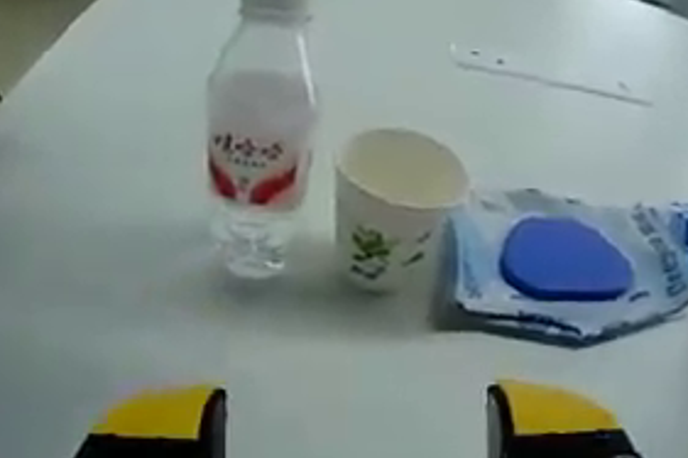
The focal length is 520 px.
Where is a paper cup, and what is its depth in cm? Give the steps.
Location: (400, 180)
Edges: (402, 131), (402, 282)
Size in pixels = 282 - 131 = 151 px
True size: about 8.8 cm
Distance = focal length * true size / size in pixels = 520 * 8.8 / 151 = 30.3 cm
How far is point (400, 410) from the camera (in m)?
0.247
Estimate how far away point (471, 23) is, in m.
0.706
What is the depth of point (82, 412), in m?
0.207
